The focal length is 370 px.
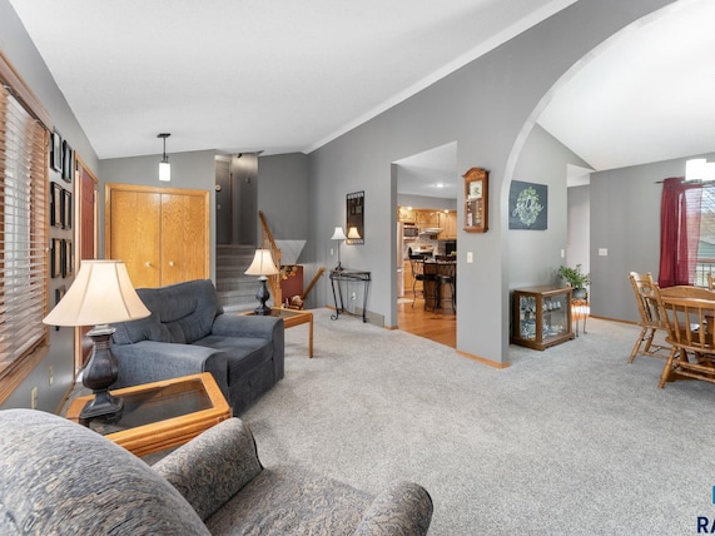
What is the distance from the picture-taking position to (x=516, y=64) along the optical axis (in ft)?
11.2

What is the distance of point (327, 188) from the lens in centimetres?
673

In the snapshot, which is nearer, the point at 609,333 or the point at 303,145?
the point at 609,333

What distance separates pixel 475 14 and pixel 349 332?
375 centimetres

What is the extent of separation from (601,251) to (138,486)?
698 cm

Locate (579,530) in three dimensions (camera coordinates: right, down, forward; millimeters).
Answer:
(945, 1119, 1595)

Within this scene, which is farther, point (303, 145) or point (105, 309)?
point (303, 145)

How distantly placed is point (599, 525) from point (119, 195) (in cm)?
582

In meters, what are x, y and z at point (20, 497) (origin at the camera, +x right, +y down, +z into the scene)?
(-0.47, 0.32, 0.51)

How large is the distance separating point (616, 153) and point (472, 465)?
17.4 ft

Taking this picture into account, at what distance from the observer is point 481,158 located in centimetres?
379

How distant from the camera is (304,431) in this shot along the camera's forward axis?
94.8 inches

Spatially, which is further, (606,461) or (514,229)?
(514,229)

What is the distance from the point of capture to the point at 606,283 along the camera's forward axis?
6.00 metres

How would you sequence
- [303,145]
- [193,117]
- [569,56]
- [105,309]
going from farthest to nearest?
[303,145]
[193,117]
[569,56]
[105,309]

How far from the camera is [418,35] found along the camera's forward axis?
3262mm

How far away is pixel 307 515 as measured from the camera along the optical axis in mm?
1080

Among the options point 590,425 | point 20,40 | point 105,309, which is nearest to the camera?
point 105,309

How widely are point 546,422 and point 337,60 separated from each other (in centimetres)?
344

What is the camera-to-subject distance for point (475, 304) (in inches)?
154

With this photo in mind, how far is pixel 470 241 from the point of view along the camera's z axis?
12.9 ft

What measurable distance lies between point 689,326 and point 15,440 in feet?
13.0

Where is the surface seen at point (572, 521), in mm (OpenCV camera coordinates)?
(946, 1114, 1643)
